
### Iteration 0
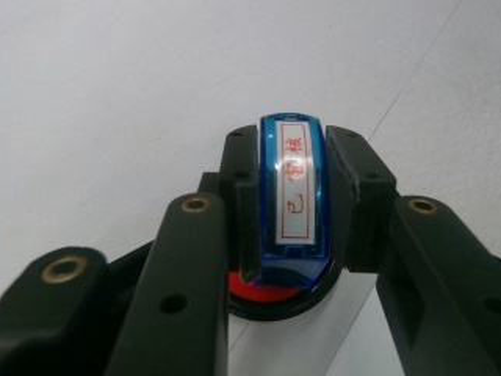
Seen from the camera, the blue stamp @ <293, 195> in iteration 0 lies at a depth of 0.09 m.
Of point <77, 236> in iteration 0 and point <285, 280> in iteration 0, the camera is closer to point <285, 280> in iteration 0.

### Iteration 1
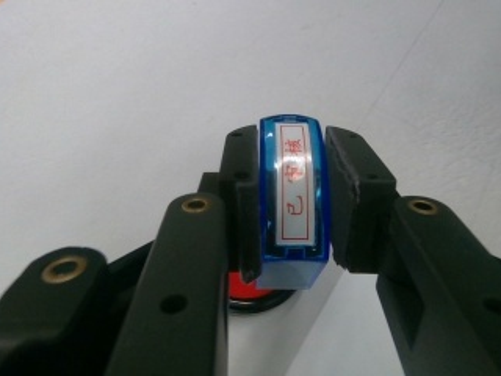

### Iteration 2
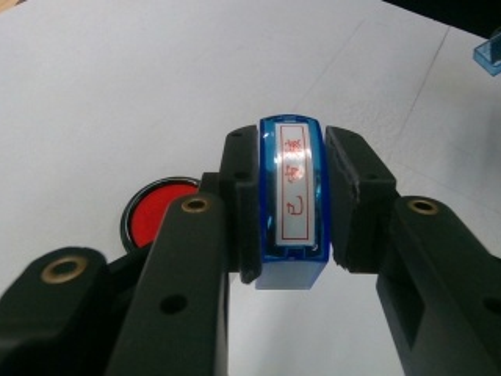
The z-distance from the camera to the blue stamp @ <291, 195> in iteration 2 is 0.09 m.
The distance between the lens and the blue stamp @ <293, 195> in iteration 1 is 0.09 m.
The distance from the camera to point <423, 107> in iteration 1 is 0.25 m.
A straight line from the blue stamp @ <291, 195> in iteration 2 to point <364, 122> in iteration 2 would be 0.23 m long.
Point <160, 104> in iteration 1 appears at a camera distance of 0.24 m.
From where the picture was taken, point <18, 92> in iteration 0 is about 0.19 m away.
